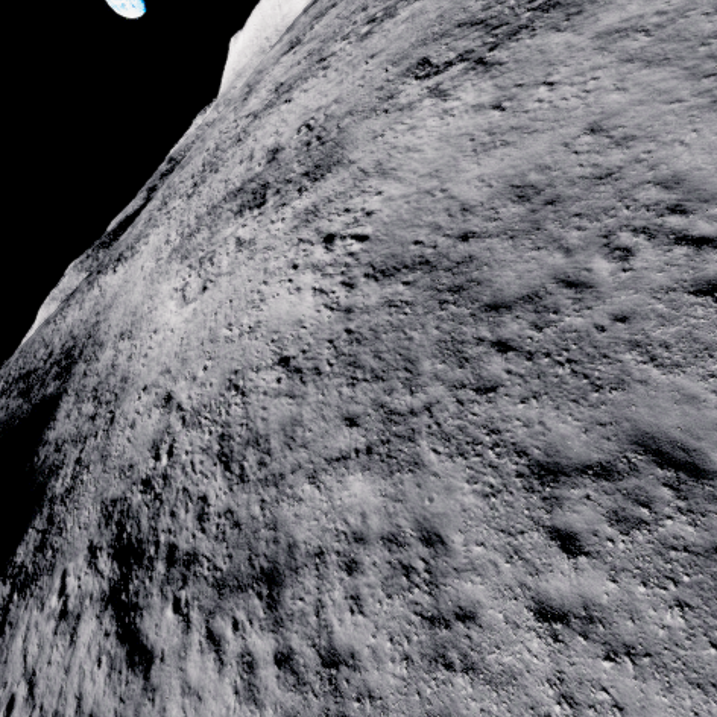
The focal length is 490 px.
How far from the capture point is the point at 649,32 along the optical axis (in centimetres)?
1267

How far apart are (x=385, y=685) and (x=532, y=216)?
10.3m

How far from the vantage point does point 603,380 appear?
849 centimetres

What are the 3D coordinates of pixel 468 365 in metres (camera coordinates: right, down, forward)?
(2.39, 0.13, 10.63)

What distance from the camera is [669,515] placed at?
22.5ft

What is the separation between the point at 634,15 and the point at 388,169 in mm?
8694

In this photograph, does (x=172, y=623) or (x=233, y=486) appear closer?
(x=172, y=623)

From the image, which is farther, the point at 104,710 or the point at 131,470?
the point at 131,470

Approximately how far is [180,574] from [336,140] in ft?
68.3

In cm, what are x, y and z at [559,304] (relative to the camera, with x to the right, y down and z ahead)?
(409, -111, 992)

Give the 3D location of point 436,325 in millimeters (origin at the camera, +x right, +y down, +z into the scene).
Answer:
(1911, -820, 11956)

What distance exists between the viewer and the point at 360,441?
11546mm

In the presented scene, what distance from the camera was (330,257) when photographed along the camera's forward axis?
1772 centimetres

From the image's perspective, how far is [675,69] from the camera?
11.4 meters

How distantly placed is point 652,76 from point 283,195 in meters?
18.1

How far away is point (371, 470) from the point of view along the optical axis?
35.6ft

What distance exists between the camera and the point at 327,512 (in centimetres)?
1104

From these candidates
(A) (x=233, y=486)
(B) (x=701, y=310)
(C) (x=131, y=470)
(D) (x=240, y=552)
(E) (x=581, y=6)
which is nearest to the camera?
(B) (x=701, y=310)

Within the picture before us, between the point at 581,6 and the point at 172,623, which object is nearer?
the point at 172,623

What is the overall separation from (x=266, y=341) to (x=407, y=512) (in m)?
9.74

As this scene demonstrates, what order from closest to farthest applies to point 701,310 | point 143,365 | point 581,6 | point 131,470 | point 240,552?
1. point 701,310
2. point 240,552
3. point 581,6
4. point 131,470
5. point 143,365

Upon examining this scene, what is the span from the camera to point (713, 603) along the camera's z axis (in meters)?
6.11

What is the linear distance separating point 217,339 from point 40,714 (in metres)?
13.2
